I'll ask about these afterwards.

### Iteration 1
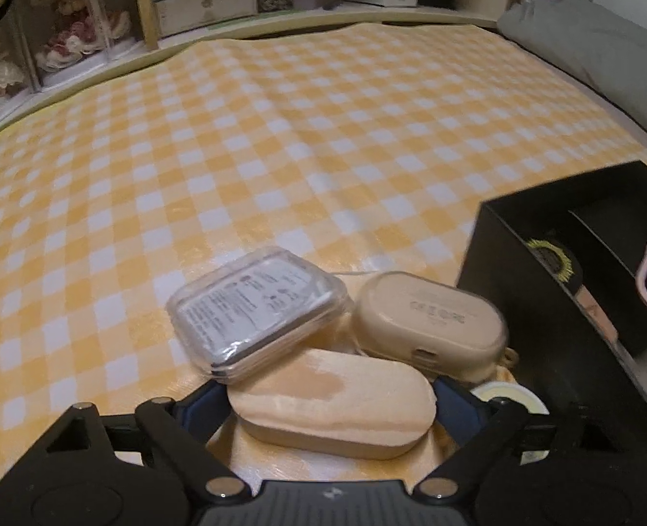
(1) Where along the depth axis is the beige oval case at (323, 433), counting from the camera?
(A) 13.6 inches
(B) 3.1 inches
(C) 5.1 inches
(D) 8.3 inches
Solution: C
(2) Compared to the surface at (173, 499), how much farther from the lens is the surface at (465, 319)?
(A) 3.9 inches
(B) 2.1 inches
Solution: A
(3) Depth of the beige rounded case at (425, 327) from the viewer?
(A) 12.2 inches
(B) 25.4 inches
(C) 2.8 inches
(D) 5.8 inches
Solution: D
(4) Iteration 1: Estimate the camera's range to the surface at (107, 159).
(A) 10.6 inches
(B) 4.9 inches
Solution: A

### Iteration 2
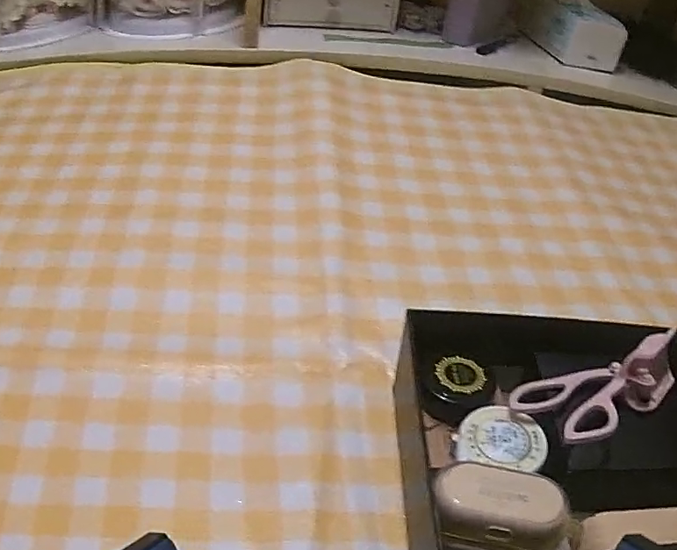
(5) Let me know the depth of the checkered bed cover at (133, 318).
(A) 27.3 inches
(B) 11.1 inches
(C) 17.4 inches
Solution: C
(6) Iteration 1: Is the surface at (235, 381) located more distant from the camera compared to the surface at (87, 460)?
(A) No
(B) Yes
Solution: B
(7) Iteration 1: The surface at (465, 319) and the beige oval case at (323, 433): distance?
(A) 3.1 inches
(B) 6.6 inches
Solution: A
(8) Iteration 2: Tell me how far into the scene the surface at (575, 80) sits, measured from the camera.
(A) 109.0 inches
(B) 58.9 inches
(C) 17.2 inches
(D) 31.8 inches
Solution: D
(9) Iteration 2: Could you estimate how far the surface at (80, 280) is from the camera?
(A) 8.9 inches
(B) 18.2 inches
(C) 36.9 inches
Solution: B
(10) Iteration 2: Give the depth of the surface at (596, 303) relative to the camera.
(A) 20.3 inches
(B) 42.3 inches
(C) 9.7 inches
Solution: A
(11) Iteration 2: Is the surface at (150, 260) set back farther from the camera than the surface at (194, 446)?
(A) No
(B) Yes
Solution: B
